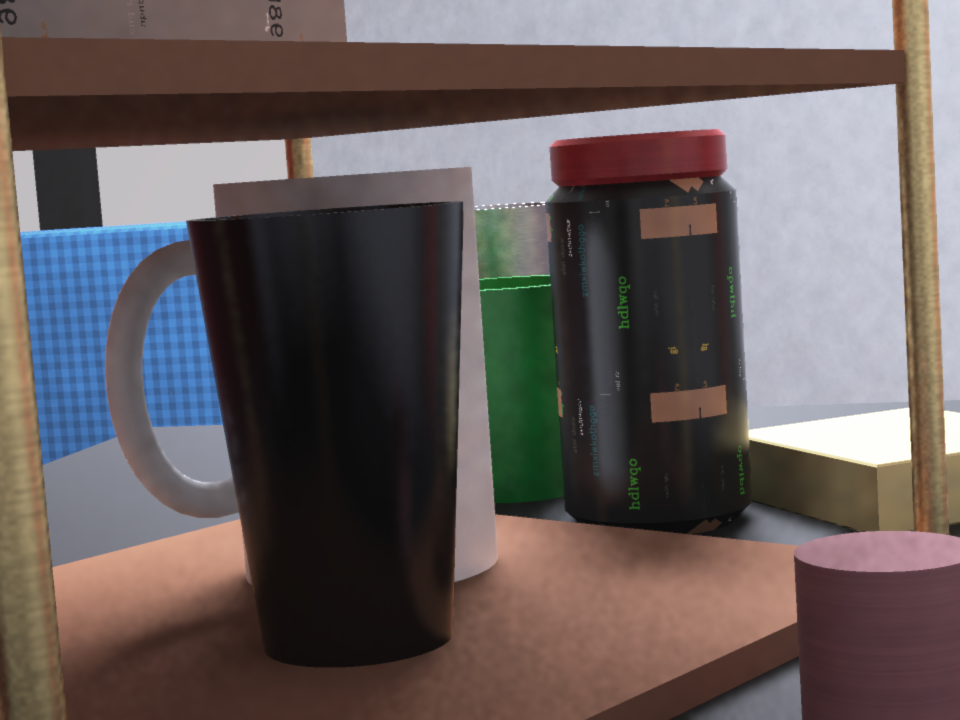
shallower of the surface at (901, 568) and the jar at (649, 331) ... surface at (901, 568)
the box at (847, 470) observed depth (centimetres) ... 55
measured depth of the cup at (341, 420) (centimetres) ... 39
camera range to the surface at (846, 54) (centimetres) ... 43
the surface at (9, 199)/the surface at (832, 458) closer to camera ... surface at (9, 199)
the surface at (197, 135) depth (centimetres) ... 49
true distance the cup at (341, 420) to the box at (847, 470) (centimetres) ... 22
